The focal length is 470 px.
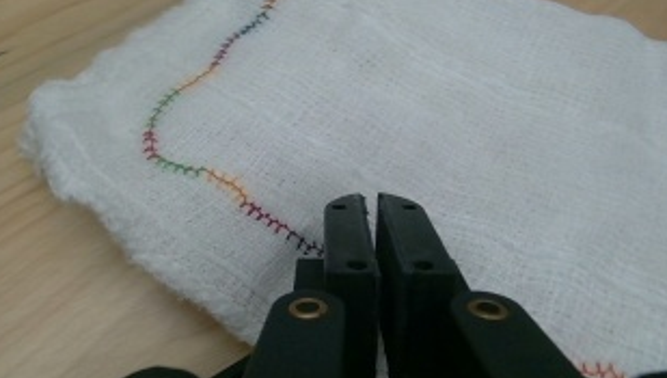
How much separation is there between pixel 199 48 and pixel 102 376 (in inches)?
4.07

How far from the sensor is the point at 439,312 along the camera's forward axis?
7.4 cm

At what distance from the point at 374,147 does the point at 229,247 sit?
0.05m

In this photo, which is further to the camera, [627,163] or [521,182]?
[627,163]

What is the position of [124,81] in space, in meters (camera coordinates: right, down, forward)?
(-0.064, -0.033, 0.143)

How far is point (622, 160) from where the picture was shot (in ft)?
0.50

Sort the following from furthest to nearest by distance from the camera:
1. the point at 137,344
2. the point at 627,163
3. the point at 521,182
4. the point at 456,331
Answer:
1. the point at 627,163
2. the point at 521,182
3. the point at 137,344
4. the point at 456,331

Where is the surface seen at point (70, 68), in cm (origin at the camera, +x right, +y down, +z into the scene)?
(-8.1, -3.7, 14.4)

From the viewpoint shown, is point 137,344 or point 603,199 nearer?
point 137,344

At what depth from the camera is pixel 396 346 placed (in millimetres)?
79

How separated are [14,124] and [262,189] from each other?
7.3 cm

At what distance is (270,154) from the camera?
5.39 inches

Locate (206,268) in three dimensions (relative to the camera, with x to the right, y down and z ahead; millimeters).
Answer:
(-32, 20, 115)

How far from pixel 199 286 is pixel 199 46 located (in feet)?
0.28

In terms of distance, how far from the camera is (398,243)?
0.270 feet

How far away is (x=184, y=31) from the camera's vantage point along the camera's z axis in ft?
0.52

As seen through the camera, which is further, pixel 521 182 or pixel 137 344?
pixel 521 182

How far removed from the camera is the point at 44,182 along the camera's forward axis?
0.401 ft

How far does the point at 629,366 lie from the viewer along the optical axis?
0.343ft

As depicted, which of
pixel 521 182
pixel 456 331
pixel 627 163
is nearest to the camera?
pixel 456 331

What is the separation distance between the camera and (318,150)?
13.3cm

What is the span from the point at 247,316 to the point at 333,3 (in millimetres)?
118

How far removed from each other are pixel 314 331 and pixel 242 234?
0.212ft
